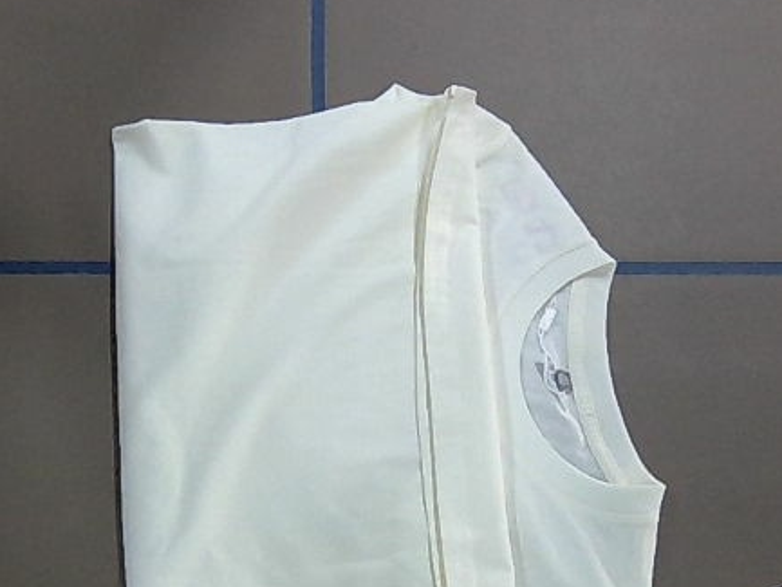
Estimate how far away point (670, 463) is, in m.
0.85
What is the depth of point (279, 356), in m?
0.85
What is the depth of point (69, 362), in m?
0.87
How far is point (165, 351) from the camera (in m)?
0.86
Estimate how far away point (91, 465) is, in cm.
84.9
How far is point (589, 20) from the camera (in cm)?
97.7
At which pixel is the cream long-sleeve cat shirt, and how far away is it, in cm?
(391, 508), 82.6 cm
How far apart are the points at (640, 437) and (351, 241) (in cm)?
24.3
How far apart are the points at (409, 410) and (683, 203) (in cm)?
26.5
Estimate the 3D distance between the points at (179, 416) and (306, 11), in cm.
35.2
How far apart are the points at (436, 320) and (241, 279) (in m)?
0.14
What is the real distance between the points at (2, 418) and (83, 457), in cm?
6.3
